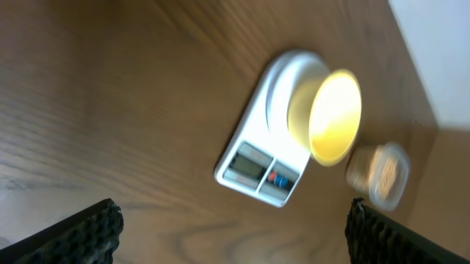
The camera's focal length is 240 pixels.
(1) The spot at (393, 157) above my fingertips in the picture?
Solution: yes
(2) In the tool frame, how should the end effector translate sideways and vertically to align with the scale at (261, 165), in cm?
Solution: right: 3.5 cm, then down: 11.6 cm
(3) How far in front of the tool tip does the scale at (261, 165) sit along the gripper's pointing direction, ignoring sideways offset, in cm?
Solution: about 20.8 cm
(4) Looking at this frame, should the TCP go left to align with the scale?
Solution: no
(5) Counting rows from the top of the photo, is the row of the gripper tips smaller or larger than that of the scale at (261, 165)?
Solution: larger
